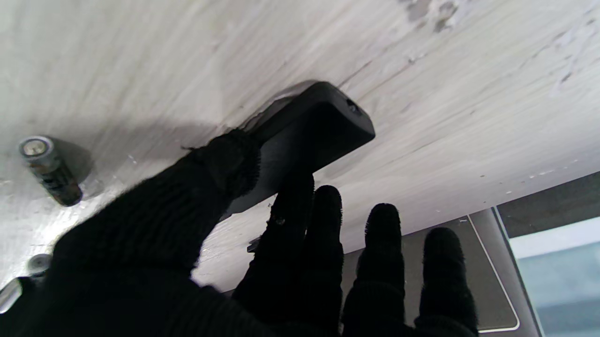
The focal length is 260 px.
Guess how far the remote at pixel [323, 126] is from the lens. No need to be exact. Tell me briefly. Roughly 99 mm.
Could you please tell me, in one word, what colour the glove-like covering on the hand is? Black
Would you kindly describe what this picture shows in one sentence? A black, glove-like hand is at a dark, remote-like object on a pale, scuffed surface, with a battery standing to the left and part of a laptop at the lower right.
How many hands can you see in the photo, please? Just one hand
Between pixel [318, 61] and the remote at pixel [323, 126], how far is it? No need to be exact. Tell me briefly. Approximately 25 mm.
